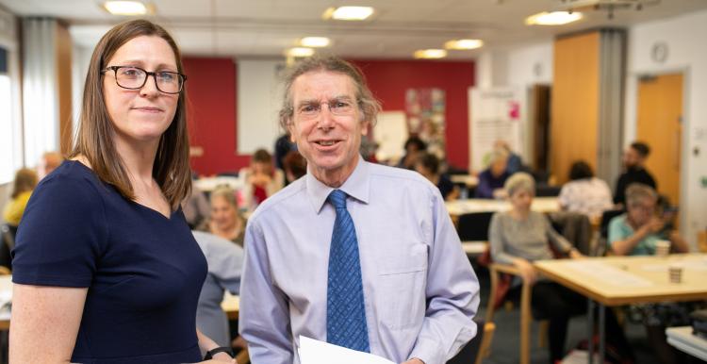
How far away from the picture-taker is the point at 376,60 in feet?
48.0

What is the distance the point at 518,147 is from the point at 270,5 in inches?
251

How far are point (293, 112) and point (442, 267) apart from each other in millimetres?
559

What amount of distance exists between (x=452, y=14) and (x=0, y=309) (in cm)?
659

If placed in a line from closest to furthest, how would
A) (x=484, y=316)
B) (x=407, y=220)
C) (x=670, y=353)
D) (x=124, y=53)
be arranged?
(x=124, y=53), (x=407, y=220), (x=670, y=353), (x=484, y=316)

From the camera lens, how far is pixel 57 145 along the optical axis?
8.80 metres

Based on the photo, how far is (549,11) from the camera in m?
6.58

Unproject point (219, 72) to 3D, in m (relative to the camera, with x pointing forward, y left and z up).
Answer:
(13.91, 2.90, 2.37)

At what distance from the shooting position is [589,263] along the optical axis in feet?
13.6

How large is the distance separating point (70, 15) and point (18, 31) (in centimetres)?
79

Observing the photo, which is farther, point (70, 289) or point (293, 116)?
point (293, 116)

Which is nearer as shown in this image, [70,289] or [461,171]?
[70,289]

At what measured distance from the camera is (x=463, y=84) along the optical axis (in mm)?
15281

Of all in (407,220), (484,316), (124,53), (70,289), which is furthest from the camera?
(484,316)

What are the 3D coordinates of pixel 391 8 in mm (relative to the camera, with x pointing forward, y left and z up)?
(7770, -461, 2099)

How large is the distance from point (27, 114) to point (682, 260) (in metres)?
7.88

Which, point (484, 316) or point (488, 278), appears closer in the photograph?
point (484, 316)

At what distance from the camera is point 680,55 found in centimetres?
886

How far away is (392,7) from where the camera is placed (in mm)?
7707

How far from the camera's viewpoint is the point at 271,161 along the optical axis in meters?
7.16

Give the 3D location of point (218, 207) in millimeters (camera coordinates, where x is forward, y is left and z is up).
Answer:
(4312, 906, -174)

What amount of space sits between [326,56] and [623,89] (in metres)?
9.36

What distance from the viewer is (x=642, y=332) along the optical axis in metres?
5.32
